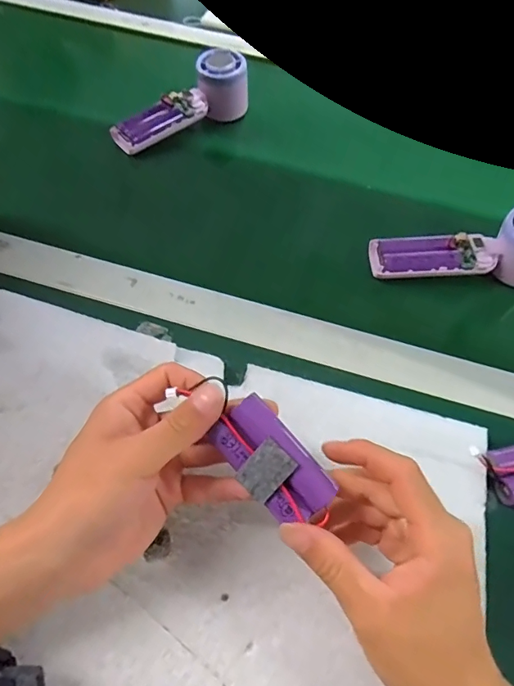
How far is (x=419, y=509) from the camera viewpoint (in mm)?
210

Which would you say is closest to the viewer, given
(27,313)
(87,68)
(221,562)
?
(221,562)

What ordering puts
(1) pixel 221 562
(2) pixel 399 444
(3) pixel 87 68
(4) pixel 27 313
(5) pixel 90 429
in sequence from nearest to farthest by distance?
(5) pixel 90 429, (1) pixel 221 562, (2) pixel 399 444, (4) pixel 27 313, (3) pixel 87 68

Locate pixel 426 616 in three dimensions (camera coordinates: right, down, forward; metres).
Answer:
(0.074, 0.121, 0.204)

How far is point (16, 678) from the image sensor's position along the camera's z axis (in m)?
0.206

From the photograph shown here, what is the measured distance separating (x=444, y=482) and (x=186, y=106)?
0.455m

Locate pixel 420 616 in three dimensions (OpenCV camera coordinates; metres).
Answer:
(0.072, 0.120, 0.203)

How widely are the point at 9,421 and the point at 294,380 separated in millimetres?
198

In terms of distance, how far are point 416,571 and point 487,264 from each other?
295 mm

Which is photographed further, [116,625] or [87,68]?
[87,68]

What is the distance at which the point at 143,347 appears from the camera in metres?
0.354

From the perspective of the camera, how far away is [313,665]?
249 millimetres

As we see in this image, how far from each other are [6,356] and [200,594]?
0.215 meters

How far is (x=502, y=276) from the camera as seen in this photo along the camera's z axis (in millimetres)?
424

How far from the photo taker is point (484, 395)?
363mm

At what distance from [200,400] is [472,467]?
19.5 centimetres

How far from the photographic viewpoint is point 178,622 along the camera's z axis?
0.843ft

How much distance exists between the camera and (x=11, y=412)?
1.037 feet

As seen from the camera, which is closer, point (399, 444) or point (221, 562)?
point (221, 562)

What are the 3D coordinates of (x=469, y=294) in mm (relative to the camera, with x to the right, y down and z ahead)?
(209, -48, 456)

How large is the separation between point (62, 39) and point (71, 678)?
1474mm

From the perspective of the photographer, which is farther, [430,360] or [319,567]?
[430,360]

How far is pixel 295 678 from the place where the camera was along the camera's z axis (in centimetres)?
24.6
